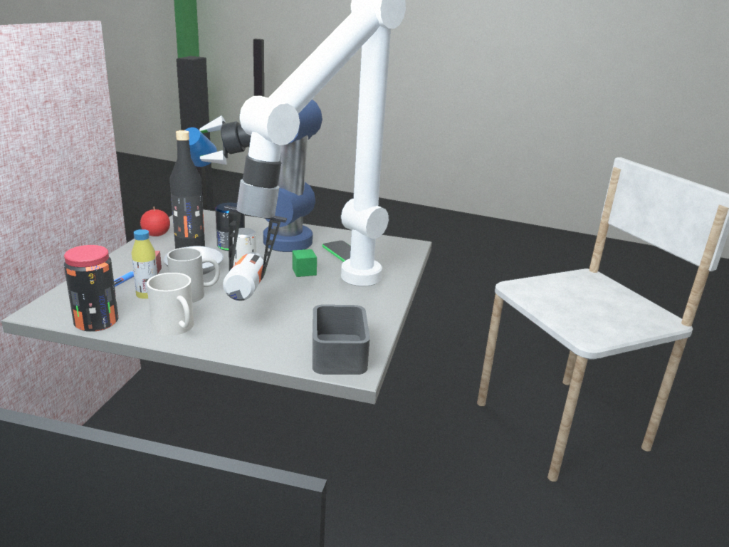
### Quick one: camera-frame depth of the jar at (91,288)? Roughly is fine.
Maybe 1.1 metres.

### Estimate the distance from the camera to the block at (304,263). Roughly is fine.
I'd say 1.5 metres.

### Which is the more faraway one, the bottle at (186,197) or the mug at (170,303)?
the bottle

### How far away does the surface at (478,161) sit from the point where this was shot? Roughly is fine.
That's 3.8 metres.

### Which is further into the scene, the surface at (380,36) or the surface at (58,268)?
I'd go with the surface at (58,268).

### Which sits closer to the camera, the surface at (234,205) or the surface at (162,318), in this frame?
That would be the surface at (162,318).

